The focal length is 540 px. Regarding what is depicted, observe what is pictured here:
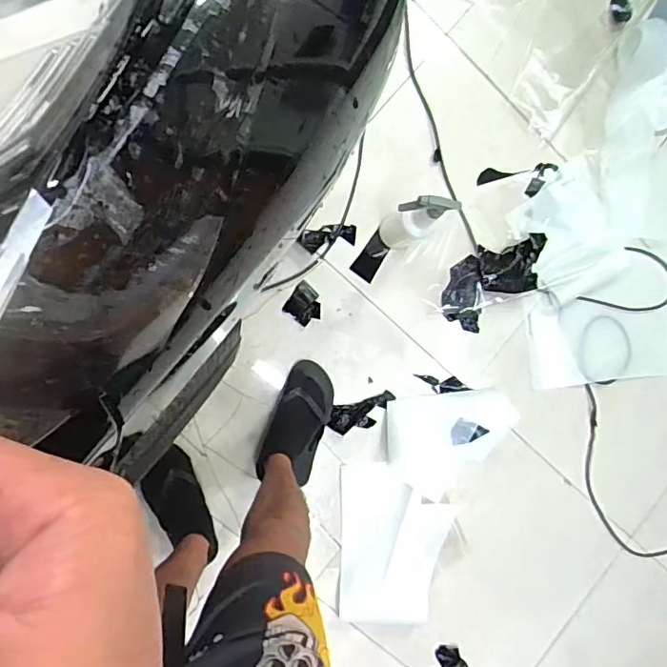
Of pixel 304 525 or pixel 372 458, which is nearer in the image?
pixel 304 525

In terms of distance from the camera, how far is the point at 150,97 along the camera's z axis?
0.206m

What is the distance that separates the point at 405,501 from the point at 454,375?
0.317 meters

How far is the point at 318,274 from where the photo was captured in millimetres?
1224

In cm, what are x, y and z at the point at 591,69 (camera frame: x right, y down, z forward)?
(63.4, -65.1, 132.2)

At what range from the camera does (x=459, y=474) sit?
4.234 ft

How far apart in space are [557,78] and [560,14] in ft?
0.556

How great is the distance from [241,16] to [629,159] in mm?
1477

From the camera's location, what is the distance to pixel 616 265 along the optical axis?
51.78 inches

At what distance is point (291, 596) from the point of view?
1.946 feet

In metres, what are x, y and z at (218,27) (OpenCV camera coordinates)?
(-0.047, -0.125, 0.220)

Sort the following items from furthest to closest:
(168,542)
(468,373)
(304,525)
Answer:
(468,373), (168,542), (304,525)

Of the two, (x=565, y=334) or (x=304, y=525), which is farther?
(x=565, y=334)

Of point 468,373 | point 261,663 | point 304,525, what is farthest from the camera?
point 468,373

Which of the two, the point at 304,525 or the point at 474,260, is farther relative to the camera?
the point at 474,260

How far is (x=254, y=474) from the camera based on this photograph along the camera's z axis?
1.209m

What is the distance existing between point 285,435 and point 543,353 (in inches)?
27.16

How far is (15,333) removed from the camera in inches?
7.46

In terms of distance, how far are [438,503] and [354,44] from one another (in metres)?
1.110

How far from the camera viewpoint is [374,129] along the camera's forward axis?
4.057ft

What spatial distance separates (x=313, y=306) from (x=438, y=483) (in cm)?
51.0

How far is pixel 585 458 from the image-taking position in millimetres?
1344

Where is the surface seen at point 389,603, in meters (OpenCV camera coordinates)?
(0.129, 0.627, 1.246)
